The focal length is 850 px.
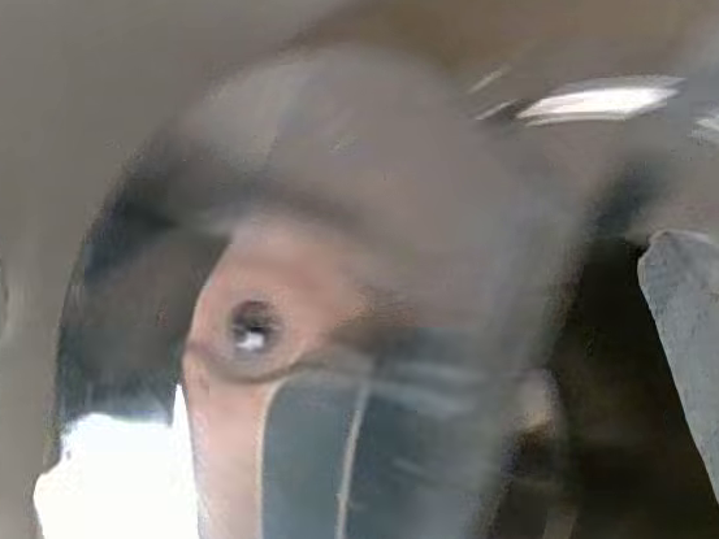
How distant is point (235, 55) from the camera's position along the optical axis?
22.2cm

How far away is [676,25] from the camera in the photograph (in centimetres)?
25.1

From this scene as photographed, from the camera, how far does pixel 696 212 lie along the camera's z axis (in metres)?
0.251

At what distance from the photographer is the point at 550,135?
24.0 cm

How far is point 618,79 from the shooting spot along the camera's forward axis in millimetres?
245

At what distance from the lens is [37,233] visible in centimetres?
20.6

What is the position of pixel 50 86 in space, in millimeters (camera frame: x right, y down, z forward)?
(-80, -47, 210)

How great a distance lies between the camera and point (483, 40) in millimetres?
235

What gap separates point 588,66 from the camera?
0.239m

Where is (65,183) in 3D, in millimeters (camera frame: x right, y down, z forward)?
(-75, -22, 208)

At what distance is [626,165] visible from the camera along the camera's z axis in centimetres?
24.6
